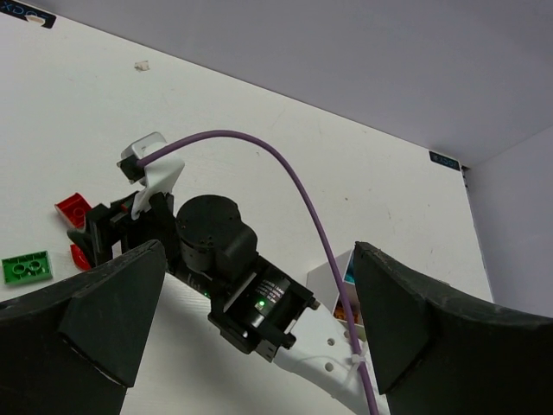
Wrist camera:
(1) If I'm looking through this camera, how far away is the spot at pixel (189,76), in mm? Roughly is fine.
Solution: ~659 mm
(2) Please estimate how far the spot at pixel (107,238) lies from the spot at pixel (189,76). I need it in mm. Roughly is fine.
Solution: ~426 mm
(3) Which of the two, the spot at pixel (24,284) or the spot at pixel (315,335), is further from the camera?
Solution: the spot at pixel (24,284)
(4) quick check: the spot at pixel (518,162) or the spot at pixel (107,238) closer to cam?
Solution: the spot at pixel (107,238)
(5) Give me the range from the camera to the spot at pixel (426,51). I need it in mm. Roughly is fine.
Solution: ~631 mm
(6) Depth estimate for the spot at pixel (257,64), please. I need it in mm. Roughly is fine.
Solution: ~676 mm
